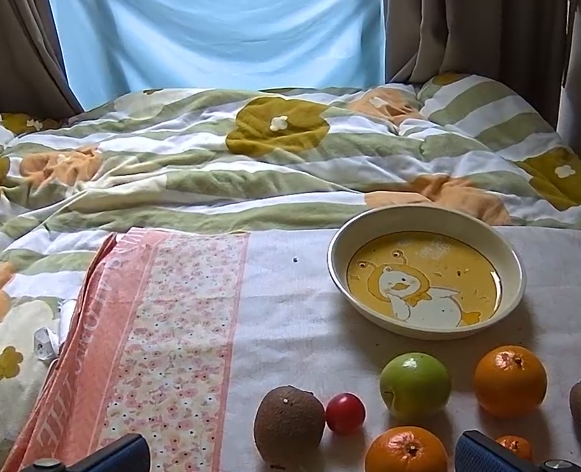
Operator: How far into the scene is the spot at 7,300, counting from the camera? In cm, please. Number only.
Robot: 80.5
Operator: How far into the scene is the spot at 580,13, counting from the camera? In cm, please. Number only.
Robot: 121.6
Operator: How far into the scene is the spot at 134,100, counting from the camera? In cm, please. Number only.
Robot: 144.6
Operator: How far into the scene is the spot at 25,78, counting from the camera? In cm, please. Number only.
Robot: 146.7
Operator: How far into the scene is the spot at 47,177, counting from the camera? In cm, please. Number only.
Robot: 111.3
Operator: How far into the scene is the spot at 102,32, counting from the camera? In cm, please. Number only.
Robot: 156.2
